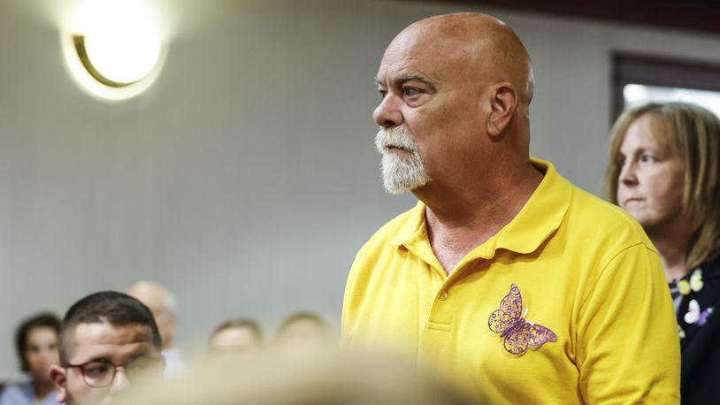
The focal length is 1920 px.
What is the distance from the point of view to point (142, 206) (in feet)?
29.2

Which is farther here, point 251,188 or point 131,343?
point 251,188

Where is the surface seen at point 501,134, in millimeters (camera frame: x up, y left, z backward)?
(113, -238, -3219)

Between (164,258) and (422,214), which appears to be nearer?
(422,214)

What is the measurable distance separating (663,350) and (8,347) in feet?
19.8

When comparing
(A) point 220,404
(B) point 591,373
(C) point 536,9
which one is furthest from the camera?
(C) point 536,9

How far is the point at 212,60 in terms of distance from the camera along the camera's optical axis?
9.20 metres

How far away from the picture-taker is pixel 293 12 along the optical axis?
9508 mm

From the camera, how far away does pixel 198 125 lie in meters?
9.09

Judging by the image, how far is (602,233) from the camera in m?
2.89

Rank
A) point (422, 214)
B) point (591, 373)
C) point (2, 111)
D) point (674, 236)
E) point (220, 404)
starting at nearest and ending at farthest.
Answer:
point (220, 404)
point (591, 373)
point (422, 214)
point (674, 236)
point (2, 111)

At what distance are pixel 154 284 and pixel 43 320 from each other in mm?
631

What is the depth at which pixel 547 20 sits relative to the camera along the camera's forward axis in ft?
33.9

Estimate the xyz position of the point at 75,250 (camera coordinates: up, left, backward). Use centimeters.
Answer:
(-22, 129, -870)

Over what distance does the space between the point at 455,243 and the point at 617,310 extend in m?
0.50

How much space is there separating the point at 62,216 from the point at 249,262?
981 mm

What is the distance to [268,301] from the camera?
30.1 feet

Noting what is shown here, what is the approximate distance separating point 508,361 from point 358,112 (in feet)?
22.5

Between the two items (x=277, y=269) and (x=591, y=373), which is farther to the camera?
(x=277, y=269)

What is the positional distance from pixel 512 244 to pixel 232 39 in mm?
6421

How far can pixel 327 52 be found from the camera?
31.5ft

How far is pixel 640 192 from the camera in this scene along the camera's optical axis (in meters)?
4.65

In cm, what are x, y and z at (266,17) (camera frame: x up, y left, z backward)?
(91, 46, -943)
